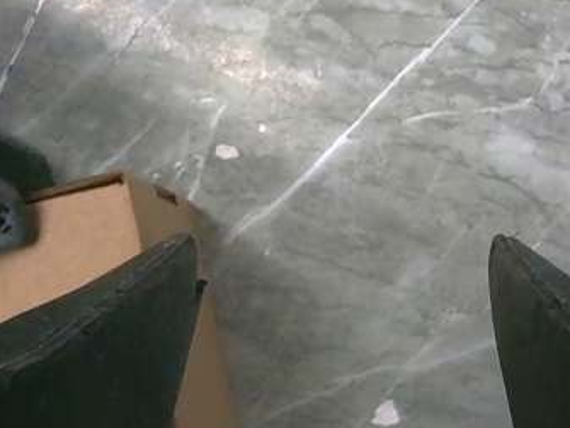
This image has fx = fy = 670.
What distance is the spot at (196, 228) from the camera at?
Approximately 0.235 m.
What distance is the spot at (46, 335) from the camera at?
Approximately 0.095 m.
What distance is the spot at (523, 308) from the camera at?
Approximately 0.117 m.
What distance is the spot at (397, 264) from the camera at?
Approximately 0.232 m.
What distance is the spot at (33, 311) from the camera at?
Approximately 0.105 m.
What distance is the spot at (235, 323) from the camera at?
Approximately 0.238 m.
